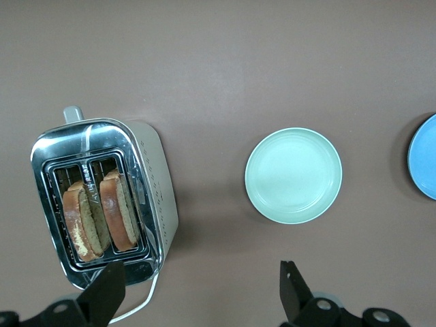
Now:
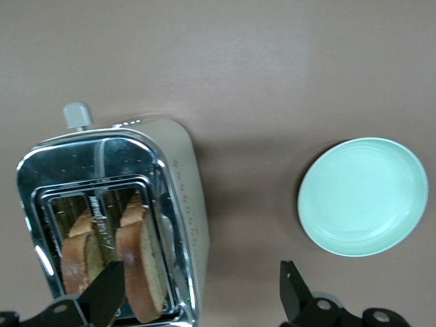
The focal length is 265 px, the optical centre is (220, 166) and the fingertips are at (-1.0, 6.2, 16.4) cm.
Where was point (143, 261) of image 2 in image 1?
[119, 203]
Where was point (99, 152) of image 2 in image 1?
[88, 133]
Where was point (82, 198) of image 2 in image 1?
[77, 167]
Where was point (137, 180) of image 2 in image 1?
[114, 152]
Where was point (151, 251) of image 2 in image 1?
[125, 202]
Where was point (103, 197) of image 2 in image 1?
[91, 165]
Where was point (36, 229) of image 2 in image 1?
[43, 191]
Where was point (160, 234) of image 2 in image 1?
[131, 190]
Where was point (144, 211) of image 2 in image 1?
[120, 174]
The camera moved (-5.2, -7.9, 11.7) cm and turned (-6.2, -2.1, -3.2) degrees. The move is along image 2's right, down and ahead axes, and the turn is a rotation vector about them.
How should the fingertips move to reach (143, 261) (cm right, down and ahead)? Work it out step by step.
In image 1: (119, 203)
Lens distortion: small
Without the rotation = (119, 203) rotated by (6.2, 2.1, 3.2) degrees = (130, 169)
Shift in y = 169 - 261 = -92 px
Pixels from centre = 169 - 166 = 3 px
Depth = (focal length * move down - pixels from centre * move ahead) / shift = (265 * (-7.9) - 3 * 11.7) / (-92) = (-2093.5 - 35.1) / (-92) = -2128.6 / (-92) = 23.1 cm
Right of the camera = (x - centre x) * depth / focal length = (143 - 220) * 23.1 / 265 = -6.7 cm
Down from the camera = (y - centre y) * depth / focal length = (261 - 166) * 23.1 / 265 = 8.3 cm
Offset = (right, down, depth) - fingertips = (-6.7, 8.3, 23.1) - (-1.0, 6.2, 16.4) = (-5.7, 2.1, 6.7) cm
Between the fingers? no
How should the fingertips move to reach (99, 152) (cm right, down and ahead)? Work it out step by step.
In image 1: (88, 133)
Lens distortion: small
Without the rotation = (88, 133) rotated by (6.2, 2.1, 3.2) degrees = (100, 97)
Shift in y = 97 - 152 = -55 px
Pixels from centre = 97 - 166 = -69 px
Depth = (focal length * move down - pixels from centre * move ahead) / shift = (265 * (-7.9) - (-69) * 11.7) / (-55) = (-2093.5 - (-807.3)) / (-55) = -1286.2 / (-55) = 23.4 cm
Right of the camera = (x - centre x) * depth / focal length = (99 - 220) * 23.4 / 265 = -10.7 cm
Down from the camera = (y - centre y) * depth / focal length = (152 - 166) * 23.4 / 265 = -1.2 cm
Offset = (right, down, depth) - fingertips = (-10.7, -1.2, 23.4) - (-1.0, 6.2, 16.4) = (-9.7, -7.4, 7.0) cm
Between the fingers? no
